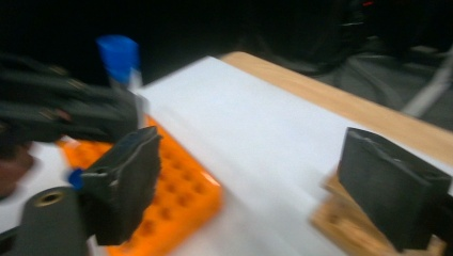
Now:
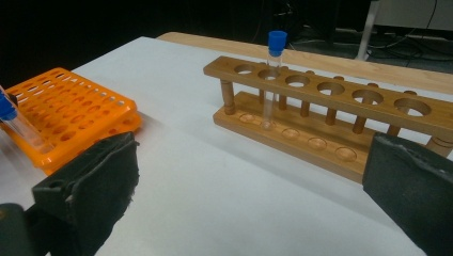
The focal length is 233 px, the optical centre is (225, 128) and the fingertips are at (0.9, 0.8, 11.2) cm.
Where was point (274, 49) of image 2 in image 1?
out of view
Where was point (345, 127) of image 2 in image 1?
out of view
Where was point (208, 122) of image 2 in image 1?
[302, 220]
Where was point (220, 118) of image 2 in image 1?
[320, 225]
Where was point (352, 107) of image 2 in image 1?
out of view
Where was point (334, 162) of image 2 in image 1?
out of view
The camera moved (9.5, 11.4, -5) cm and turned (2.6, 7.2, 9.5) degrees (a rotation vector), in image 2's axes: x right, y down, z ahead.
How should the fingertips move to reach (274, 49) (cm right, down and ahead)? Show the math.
Match in image 1: out of view, so can't triangulate
Depth ≈ 21.1 cm
Right of the camera = (x - centre x) × depth / focal length = (274 - 225) × 21.1 / 233 = 4.4 cm
Down from the camera = (y - centre y) × depth / focal length = (49 - 128) × 21.1 / 233 = -7.2 cm
From the fingertips = (right, down, depth) - fingertips = (4.4, -7.2, 21.1) - (0.9, 0.8, 11.2) = (3.5, -8.0, 9.9) cm
Between the fingers? no
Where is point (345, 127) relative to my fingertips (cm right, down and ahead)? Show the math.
Match in image 1: out of view, so can't triangulate
Depth ≈ 26.2 cm
Right of the camera = (x - centre x) × depth / focal length = (345 - 225) × 26.2 / 233 = 13.5 cm
Down from the camera = (y - centre y) × depth / focal length = (127 - 128) × 26.2 / 233 = -0.1 cm
From the fingertips = (right, down, depth) - fingertips = (13.5, -0.1, 26.2) - (0.9, 0.8, 11.2) = (12.6, -0.9, 15.0) cm
Between the fingers? no
